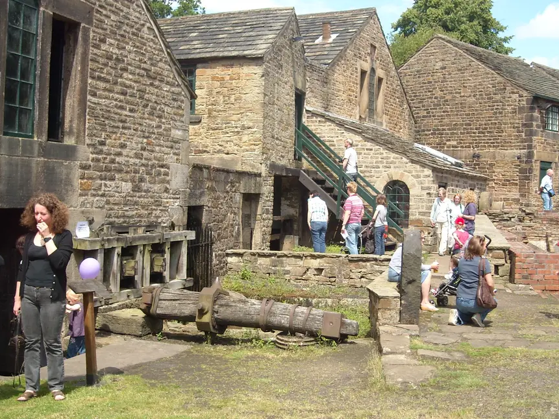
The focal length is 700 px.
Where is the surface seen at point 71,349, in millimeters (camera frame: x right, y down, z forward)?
(-2437, 1636, 8139)

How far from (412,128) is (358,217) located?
1304 cm

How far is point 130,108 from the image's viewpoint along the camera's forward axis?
10897 millimetres

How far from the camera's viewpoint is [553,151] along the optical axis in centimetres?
2774

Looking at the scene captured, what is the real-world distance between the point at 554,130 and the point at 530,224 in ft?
18.8

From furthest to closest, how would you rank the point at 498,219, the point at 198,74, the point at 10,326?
the point at 498,219, the point at 198,74, the point at 10,326

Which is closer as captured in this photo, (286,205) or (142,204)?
(142,204)

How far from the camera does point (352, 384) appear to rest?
6578 mm

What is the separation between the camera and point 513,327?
904 centimetres

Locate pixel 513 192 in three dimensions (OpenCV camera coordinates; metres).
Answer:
(9.07, -0.67, 27.02)

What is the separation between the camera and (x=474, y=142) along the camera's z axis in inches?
1109

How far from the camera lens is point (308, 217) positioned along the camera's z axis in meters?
16.0

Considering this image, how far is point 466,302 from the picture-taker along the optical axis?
9032 mm

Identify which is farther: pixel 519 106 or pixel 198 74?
pixel 519 106

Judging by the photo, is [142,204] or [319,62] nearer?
[142,204]

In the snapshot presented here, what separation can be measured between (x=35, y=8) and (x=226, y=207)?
7.15 metres

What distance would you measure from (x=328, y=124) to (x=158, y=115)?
9.18 m

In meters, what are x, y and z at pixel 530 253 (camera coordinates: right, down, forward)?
(4.78, 0.85, 13.29)

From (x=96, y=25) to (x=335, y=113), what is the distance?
12.4m

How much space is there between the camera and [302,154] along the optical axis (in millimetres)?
18953

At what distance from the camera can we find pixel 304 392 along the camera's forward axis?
6.29m

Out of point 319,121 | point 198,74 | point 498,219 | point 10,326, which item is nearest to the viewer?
point 10,326

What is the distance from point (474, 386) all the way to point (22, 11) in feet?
22.7
